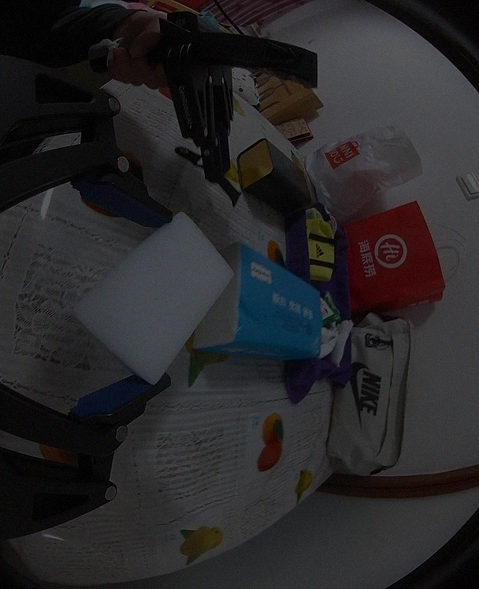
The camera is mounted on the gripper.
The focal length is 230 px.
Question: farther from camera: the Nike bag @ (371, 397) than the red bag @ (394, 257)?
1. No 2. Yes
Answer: 1. No

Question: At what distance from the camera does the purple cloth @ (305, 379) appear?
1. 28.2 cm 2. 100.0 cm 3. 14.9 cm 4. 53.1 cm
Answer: 1. 28.2 cm

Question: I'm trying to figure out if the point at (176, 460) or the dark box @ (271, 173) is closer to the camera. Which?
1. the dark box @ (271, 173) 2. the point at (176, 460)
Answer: 2. the point at (176, 460)

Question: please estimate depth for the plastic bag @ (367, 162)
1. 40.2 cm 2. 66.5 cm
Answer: 1. 40.2 cm

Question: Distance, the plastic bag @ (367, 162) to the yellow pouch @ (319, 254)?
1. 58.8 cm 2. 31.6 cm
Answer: 2. 31.6 cm

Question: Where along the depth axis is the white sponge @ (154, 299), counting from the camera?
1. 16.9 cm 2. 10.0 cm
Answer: 2. 10.0 cm

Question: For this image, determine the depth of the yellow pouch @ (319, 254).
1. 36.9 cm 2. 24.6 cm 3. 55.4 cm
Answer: 1. 36.9 cm

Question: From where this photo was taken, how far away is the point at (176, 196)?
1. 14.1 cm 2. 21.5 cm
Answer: 2. 21.5 cm

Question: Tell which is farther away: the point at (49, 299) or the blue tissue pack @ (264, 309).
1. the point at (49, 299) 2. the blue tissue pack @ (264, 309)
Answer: 2. the blue tissue pack @ (264, 309)

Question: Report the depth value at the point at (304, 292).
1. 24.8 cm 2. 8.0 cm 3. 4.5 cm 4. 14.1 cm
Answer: 1. 24.8 cm

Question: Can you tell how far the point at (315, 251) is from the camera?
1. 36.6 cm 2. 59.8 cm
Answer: 1. 36.6 cm

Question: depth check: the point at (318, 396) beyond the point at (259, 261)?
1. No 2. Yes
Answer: 2. Yes

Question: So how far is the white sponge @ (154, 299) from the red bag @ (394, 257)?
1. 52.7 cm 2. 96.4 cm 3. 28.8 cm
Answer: 1. 52.7 cm

